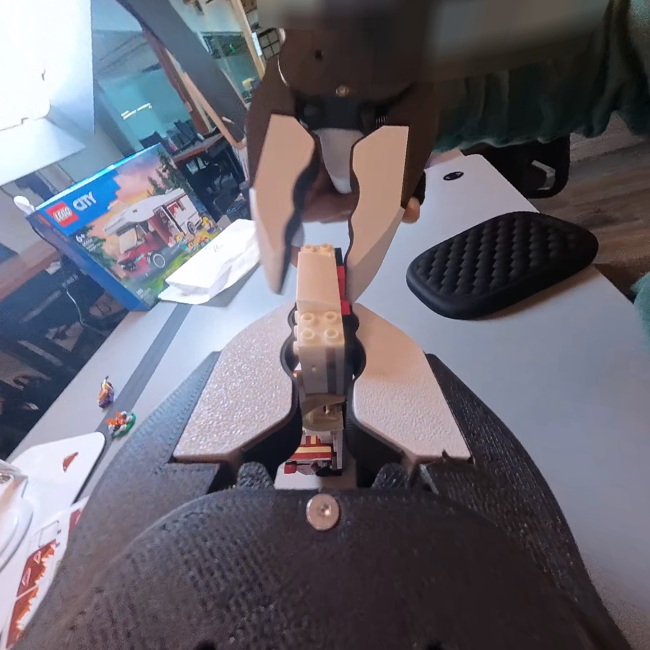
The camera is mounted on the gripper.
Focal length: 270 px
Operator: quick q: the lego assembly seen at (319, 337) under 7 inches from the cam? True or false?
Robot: true
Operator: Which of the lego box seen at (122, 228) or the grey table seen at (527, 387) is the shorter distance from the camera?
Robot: the grey table
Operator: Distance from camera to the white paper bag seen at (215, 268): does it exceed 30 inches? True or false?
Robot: false
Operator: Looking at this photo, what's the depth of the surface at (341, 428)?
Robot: 5.4 inches
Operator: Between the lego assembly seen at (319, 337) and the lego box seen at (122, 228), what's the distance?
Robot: 23.4 inches
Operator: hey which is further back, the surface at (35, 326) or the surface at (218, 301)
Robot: the surface at (35, 326)
